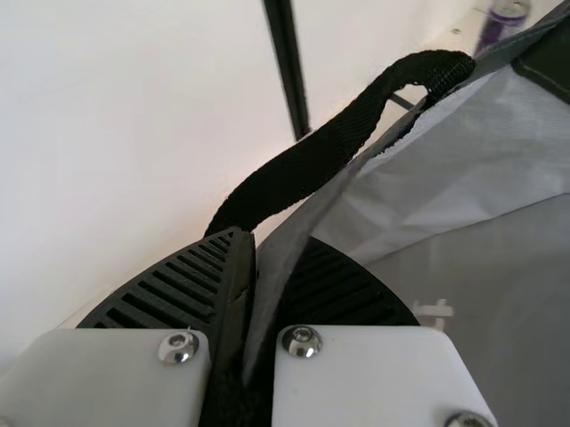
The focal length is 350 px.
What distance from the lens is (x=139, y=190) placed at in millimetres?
485

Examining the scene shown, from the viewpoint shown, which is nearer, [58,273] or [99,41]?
[99,41]

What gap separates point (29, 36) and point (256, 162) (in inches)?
14.33

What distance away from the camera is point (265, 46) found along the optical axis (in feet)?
1.549

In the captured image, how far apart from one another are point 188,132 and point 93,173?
0.429 ft

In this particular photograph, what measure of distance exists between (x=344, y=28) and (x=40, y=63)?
16.51 inches

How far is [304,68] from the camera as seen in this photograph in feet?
1.784

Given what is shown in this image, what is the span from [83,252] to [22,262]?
7.1cm

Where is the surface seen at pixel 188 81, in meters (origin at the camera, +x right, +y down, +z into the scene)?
(-0.120, -0.157, 0.430)

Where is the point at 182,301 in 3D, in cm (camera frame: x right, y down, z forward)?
(-2.7, 2.4, 9.0)

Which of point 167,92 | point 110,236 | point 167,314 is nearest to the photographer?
point 167,314

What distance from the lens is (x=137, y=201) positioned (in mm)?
495

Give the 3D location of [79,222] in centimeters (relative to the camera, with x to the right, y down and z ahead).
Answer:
(-27.0, 1.9, 45.3)

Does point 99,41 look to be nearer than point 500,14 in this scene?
Yes

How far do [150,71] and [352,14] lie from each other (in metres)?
0.329

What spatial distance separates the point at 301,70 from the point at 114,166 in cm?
31.0

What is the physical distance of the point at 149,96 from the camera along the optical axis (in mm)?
408

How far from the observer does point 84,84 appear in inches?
13.90

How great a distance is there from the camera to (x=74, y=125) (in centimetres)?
37.3

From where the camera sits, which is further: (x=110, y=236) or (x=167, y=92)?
(x=110, y=236)

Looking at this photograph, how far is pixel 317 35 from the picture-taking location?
517 mm

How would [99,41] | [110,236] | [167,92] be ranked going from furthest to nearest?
[110,236] → [167,92] → [99,41]

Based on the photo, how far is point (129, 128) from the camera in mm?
417
